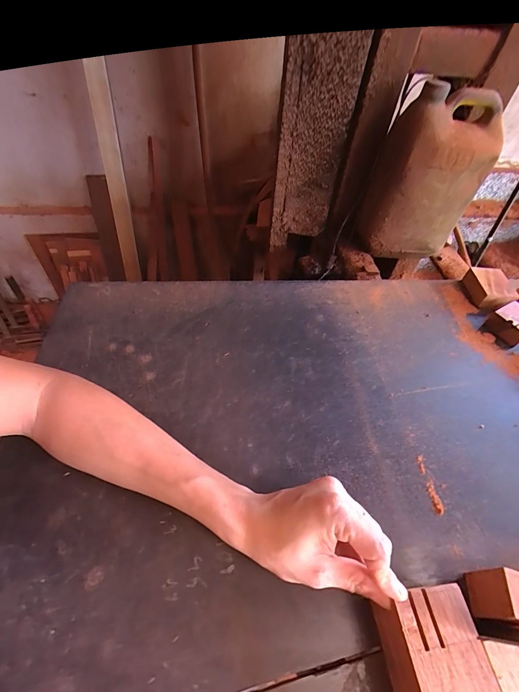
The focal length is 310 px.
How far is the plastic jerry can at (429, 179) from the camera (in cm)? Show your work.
Edges: (478, 88), (376, 257)
Physical size ~ 38.1 cm
Size in the image = sqrt((478 - 376)**2 + (257 - 88)**2) = 197 px
Depth = focal length * physical size / size in the image = 310 * 38.1 / 197 = 60.0 cm
